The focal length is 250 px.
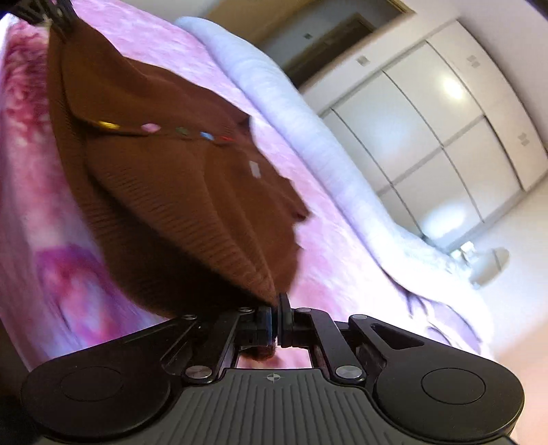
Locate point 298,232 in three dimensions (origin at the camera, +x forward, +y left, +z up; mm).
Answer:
(481, -46, 8)

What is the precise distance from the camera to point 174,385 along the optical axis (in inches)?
1.97

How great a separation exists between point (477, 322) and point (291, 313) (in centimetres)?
101.5

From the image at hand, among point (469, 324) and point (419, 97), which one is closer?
point (469, 324)

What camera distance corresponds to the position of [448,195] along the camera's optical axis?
1.765 meters

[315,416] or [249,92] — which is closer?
[315,416]

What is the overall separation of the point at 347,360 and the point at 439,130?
2296mm

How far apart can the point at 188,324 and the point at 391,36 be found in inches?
102.68

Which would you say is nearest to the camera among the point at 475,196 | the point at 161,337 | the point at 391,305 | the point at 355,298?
the point at 161,337

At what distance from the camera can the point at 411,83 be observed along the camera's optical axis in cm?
165.3

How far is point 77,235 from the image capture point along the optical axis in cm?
14.9

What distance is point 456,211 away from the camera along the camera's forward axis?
176.0cm

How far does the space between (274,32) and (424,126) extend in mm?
1761

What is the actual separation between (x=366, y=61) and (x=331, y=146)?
1657 mm

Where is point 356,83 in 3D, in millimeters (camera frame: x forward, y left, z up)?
(1847, -720, 1337)

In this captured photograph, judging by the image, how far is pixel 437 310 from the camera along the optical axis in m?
0.725

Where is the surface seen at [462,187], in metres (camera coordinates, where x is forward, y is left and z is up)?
(1.689, -1.595, 0.418)

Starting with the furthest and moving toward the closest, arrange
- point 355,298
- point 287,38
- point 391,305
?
point 287,38 → point 391,305 → point 355,298

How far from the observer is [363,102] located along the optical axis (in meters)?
1.879

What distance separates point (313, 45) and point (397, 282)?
326.6 centimetres

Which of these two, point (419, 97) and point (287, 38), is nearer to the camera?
point (419, 97)

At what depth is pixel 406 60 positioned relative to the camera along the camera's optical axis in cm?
160.1

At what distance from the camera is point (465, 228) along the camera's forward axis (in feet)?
5.772
